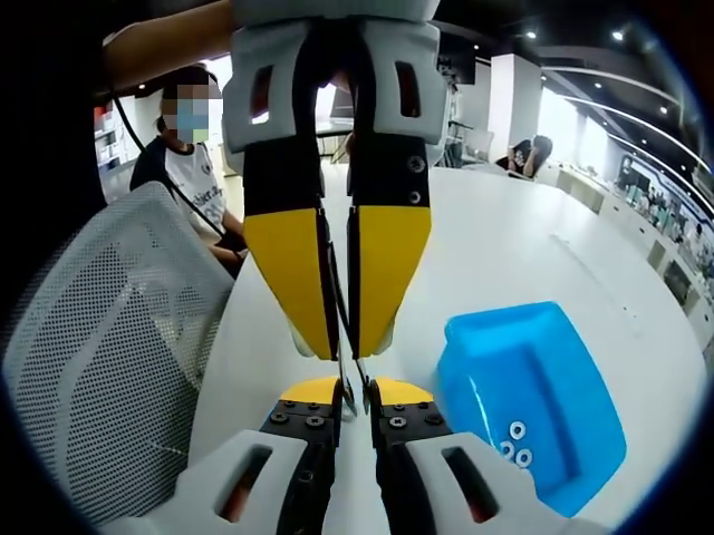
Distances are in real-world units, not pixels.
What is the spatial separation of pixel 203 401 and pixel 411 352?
18.1cm

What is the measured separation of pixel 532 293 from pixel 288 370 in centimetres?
29.1

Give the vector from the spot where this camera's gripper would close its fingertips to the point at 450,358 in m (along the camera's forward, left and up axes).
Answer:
(0.021, -0.058, 0.002)

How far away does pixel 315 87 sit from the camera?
0.061 metres

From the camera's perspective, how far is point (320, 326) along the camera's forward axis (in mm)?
66

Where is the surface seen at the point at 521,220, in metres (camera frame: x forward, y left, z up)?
(0.418, -0.352, 0.114)

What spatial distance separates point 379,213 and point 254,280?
23.9cm

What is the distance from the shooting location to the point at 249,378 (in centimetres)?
16.3

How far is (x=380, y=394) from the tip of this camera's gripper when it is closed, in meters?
0.038

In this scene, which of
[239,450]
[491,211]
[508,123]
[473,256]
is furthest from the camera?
[508,123]

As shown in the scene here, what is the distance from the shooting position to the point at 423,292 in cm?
24.7

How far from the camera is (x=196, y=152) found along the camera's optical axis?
23.70 inches

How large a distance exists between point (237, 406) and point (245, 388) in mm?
18

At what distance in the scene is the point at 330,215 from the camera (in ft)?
1.281

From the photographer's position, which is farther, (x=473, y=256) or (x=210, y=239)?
(x=210, y=239)

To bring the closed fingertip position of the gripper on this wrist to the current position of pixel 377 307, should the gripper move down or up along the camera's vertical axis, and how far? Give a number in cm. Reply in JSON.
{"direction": "up", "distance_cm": 5.2}

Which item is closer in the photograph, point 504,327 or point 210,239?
point 504,327

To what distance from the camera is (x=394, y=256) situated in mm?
63

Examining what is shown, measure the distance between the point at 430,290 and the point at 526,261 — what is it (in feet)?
0.616

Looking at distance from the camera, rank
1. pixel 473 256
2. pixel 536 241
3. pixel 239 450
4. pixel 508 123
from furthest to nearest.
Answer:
pixel 508 123 → pixel 536 241 → pixel 473 256 → pixel 239 450

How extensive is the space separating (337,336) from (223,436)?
0.476 ft

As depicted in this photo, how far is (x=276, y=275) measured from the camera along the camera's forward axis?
61 millimetres

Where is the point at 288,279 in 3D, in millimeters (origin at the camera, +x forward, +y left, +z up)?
(61, 19, -2)

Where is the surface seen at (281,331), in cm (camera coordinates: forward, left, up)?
(20.4, 7.2, -5.4)

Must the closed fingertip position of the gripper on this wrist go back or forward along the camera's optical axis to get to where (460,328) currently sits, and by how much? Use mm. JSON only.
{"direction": "forward", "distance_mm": 20}

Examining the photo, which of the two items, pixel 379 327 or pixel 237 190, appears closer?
pixel 379 327

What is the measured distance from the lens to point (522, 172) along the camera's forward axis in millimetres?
1575
